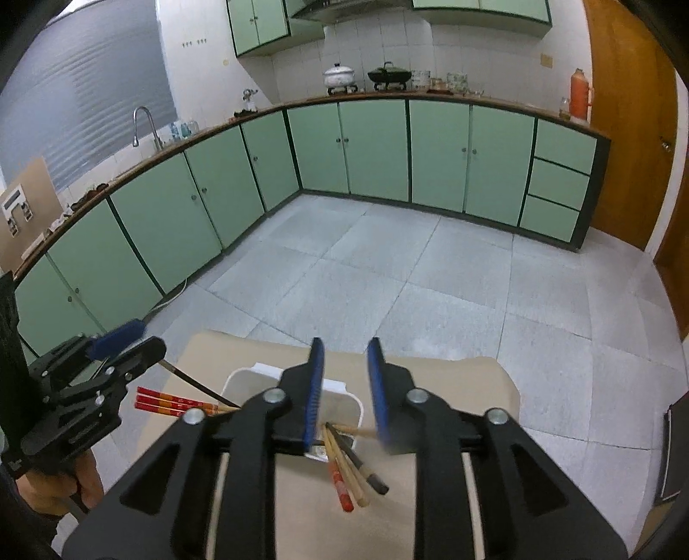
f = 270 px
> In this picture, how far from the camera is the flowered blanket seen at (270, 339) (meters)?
I can't find the flowered blanket in this picture.
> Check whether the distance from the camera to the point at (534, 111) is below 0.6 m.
no
